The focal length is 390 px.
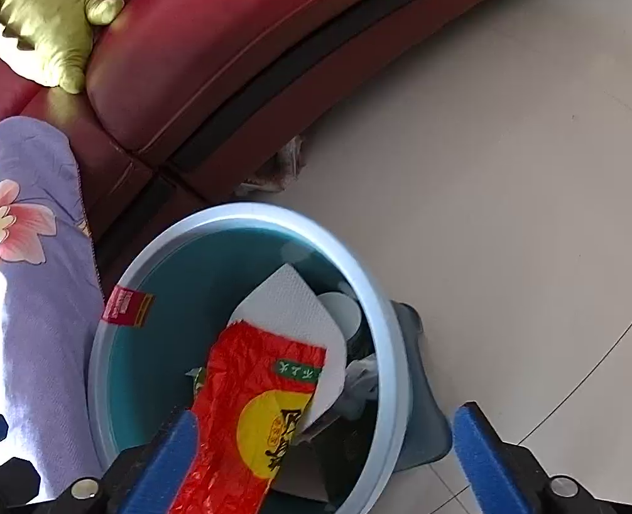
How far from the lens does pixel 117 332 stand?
26.8 cm

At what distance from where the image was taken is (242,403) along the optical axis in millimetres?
257

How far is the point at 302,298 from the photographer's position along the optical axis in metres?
0.297

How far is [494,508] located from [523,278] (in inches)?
22.59

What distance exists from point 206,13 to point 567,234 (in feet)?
2.184

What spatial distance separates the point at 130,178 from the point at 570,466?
0.780 m

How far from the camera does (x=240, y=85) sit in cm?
53.3

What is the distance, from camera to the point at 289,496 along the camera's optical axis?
11.11 inches

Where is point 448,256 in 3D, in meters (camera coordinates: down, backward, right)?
(-0.005, -0.626, 0.222)

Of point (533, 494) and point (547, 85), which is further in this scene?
point (547, 85)

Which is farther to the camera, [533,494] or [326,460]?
[326,460]

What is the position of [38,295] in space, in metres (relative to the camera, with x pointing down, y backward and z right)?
(0.022, -0.249, -0.222)

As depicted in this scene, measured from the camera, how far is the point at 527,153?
63.4cm

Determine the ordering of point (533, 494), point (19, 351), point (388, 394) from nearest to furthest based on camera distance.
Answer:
point (533, 494) < point (388, 394) < point (19, 351)

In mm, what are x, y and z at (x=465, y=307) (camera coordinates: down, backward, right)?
(77, -584, 239)

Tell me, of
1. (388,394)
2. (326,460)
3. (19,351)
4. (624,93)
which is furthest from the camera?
(624,93)

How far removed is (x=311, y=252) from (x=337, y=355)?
0.260 ft

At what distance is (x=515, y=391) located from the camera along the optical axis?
0.504 meters

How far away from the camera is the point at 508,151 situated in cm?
65.1

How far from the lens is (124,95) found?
475 millimetres

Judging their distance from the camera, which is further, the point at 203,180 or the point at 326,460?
the point at 203,180

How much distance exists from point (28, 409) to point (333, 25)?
626mm

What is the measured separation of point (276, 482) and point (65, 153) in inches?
19.03
